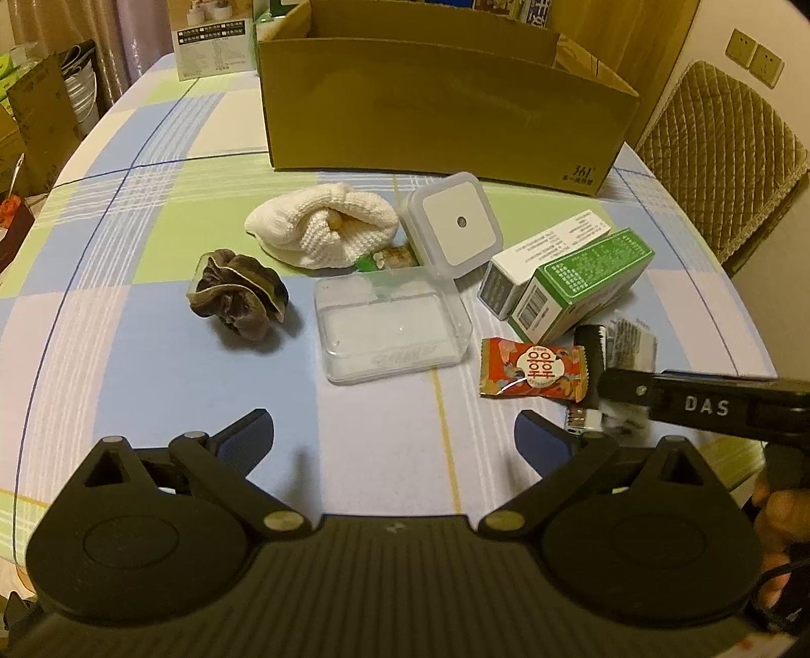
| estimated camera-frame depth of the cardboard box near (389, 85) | 25.1 cm |
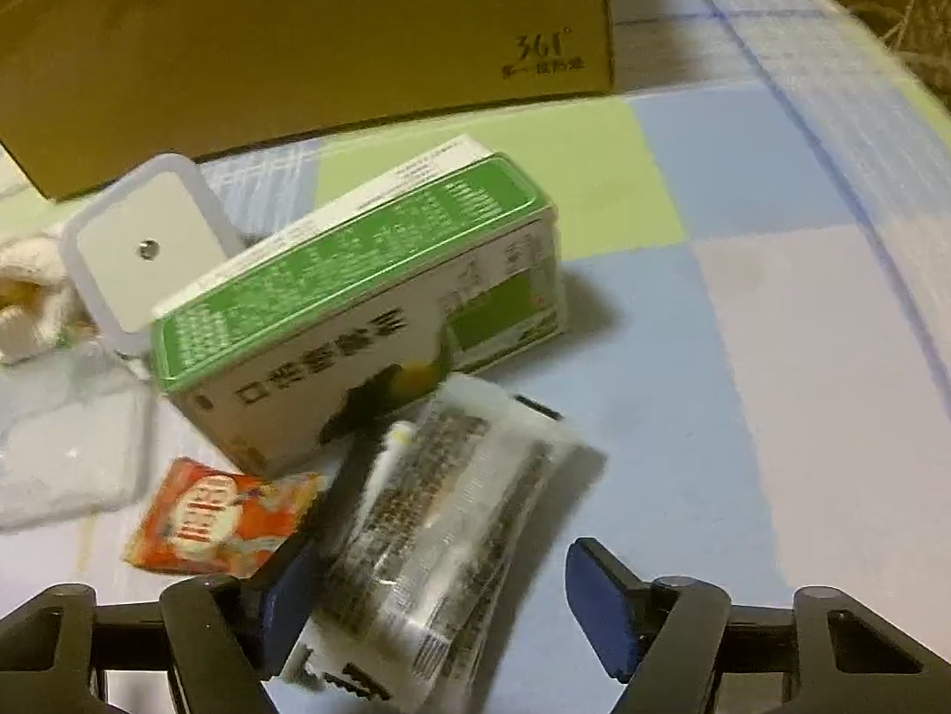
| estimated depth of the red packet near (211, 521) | 18.2 cm |
